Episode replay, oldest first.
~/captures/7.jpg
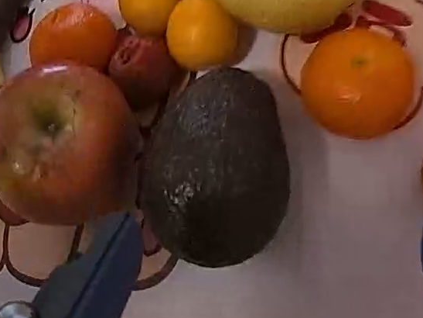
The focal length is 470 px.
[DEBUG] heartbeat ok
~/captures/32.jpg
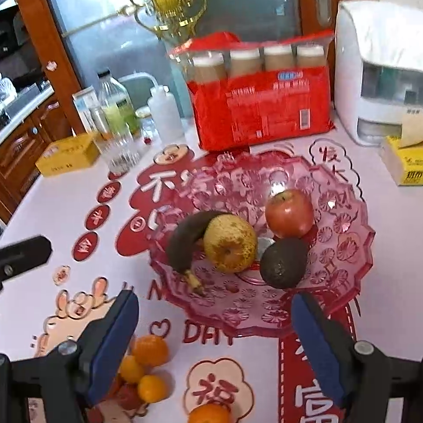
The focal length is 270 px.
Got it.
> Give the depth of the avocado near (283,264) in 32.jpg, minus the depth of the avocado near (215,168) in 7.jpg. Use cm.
13.8 centimeters.
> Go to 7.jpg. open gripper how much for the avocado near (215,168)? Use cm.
5.4 centimeters.
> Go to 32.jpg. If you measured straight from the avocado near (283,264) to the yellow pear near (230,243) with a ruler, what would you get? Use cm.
6.6 centimeters.
